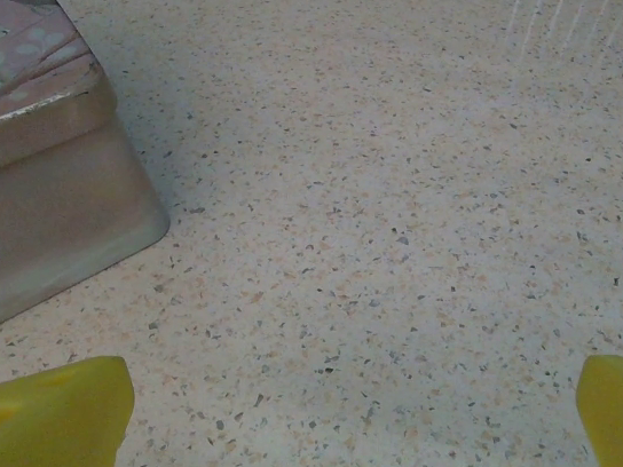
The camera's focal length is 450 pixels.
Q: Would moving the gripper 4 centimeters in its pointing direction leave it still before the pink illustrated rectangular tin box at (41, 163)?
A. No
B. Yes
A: B
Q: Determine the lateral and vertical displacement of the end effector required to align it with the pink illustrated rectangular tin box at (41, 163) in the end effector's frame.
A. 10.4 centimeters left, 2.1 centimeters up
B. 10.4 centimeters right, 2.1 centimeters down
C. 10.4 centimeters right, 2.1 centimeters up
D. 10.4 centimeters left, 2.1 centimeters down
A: A
